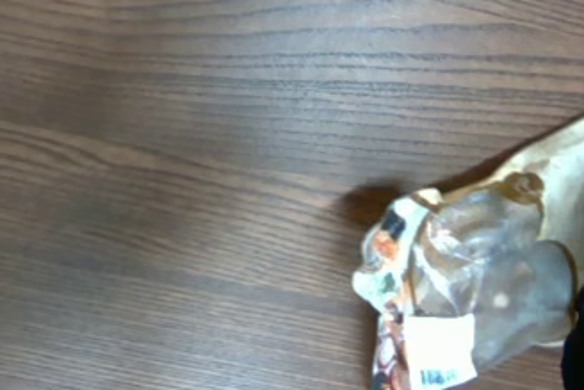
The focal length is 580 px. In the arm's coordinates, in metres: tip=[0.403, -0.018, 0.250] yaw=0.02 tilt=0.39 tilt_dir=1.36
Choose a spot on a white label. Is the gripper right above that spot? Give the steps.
White label: at (438, 337)
Where the gripper would land: (214, 158)
Gap right in the picture ≈ 0.131 m
Gap up in the picture ≈ -0.103 m
Picture right, in the arm's axes = (cos(yaw), sin(yaw)) = (cos(0.02), sin(0.02)) = (1.000, 0.020)
Picture up, in the arm's axes = (-sin(yaw), cos(yaw)) = (-0.020, 1.000)
Move = gap right × picture right + gap up × picture up = 0.131 × (1.000, 0.020) + (-0.103) × (-0.020, 1.000) = (0.133, -0.100) m
Target = tip + move = (0.403, -0.018) + (0.133, -0.100) = (0.536, -0.118) m
Length of the move = √(0.133² + (-0.100)²) = 0.166 m
Lined up (within 0.02 m)? 0.166 ≥ 0.02, so no
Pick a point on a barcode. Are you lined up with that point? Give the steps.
Barcode: at (435, 376)
Where the gripper would land: (214, 158)
Gap right in the picture ≈ 0.129 m
Gap up in the picture ≈ -0.126 m
Picture right, in the arm's axes = (cos(yaw), sin(yaw)) = (cos(0.02), sin(0.02)) = (1.000, 0.020)
Picture up, in the arm's axes = (-sin(yaw), cos(yaw)) = (-0.020, 1.000)
Move = gap right × picture right + gap up × picture up = 0.129 × (1.000, 0.020) + (-0.126) × (-0.020, 1.000) = (0.132, -0.123) m
Target = tip + move = (0.403, -0.018) + (0.132, -0.123) = (0.535, -0.141) m
Length of the move = √(0.132² + (-0.123)²) = 0.180 m
Lined up (within 0.02 m)? 0.180 ≥ 0.02, so no
